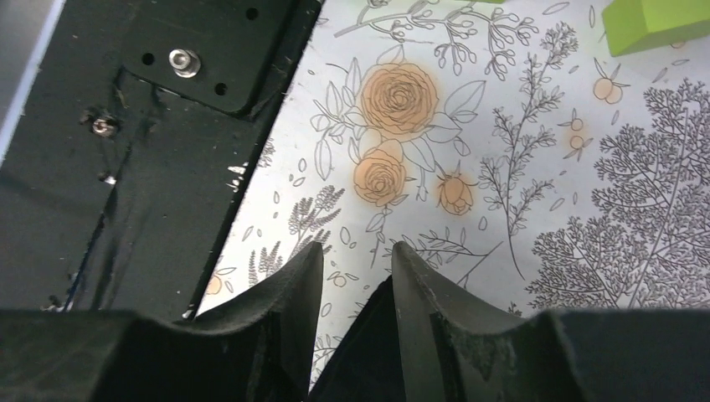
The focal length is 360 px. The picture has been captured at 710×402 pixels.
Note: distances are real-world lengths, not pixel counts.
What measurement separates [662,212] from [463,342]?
0.637 ft

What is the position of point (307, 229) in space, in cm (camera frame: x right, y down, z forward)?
(-2.6, 1.2, 18.7)

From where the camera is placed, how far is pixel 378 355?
0.185 metres

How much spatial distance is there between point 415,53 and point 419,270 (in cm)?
12.5

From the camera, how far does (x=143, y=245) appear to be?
0.616ft

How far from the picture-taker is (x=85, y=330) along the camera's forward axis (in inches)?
1.29

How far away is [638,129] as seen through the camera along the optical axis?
182 millimetres

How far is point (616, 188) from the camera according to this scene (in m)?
0.183

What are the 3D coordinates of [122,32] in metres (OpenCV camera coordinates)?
(-0.121, -0.089, 0.184)

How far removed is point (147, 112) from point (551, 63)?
0.685 feet

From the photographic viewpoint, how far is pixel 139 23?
18.0 cm

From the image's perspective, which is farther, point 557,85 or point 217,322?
point 557,85

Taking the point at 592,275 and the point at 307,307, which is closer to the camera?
the point at 307,307

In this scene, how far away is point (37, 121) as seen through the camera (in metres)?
0.187

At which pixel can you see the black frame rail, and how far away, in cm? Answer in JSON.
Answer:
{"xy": [126, 126], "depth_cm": 18.6}

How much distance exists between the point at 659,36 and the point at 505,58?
2.63 inches

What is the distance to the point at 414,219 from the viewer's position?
0.186 m

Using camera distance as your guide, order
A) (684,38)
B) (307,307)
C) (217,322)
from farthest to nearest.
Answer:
(684,38)
(307,307)
(217,322)
